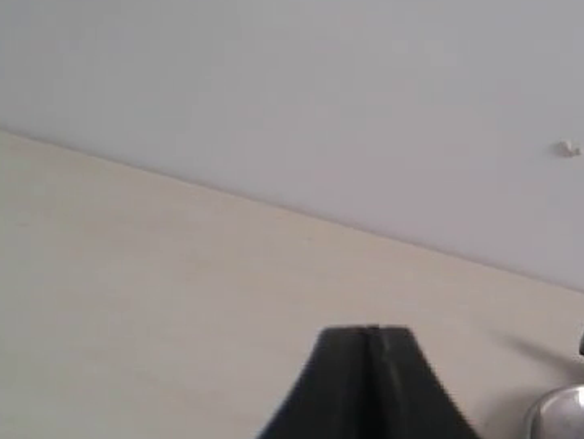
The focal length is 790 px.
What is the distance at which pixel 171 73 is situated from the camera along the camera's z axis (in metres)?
0.686

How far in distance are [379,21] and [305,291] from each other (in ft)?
0.735

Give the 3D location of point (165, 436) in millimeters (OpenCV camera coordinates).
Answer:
(-66, 114, 437)

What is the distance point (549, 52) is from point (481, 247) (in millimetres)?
186

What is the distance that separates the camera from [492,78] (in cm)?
63.6

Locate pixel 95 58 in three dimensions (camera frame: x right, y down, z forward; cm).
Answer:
(-16.7, -13.8, 69.4)

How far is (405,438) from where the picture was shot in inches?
3.36

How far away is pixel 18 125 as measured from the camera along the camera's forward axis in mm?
738

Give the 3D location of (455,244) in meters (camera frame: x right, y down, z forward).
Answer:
(0.148, 0.023, 0.710)

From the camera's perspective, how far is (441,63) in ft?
2.093

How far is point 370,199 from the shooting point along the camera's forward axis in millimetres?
705

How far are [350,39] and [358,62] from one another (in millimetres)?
20

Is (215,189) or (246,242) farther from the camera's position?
(215,189)

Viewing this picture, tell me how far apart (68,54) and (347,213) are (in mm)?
278

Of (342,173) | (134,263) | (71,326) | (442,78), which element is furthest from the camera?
(342,173)

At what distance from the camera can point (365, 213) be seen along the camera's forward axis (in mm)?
712

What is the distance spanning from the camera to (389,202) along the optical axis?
0.703 m

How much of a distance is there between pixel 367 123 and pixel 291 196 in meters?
0.099

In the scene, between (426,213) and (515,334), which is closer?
(515,334)

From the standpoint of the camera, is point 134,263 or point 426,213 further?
point 426,213

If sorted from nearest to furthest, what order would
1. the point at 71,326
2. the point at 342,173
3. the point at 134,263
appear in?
the point at 71,326
the point at 134,263
the point at 342,173

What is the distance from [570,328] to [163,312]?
1.080 feet

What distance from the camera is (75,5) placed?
675 millimetres
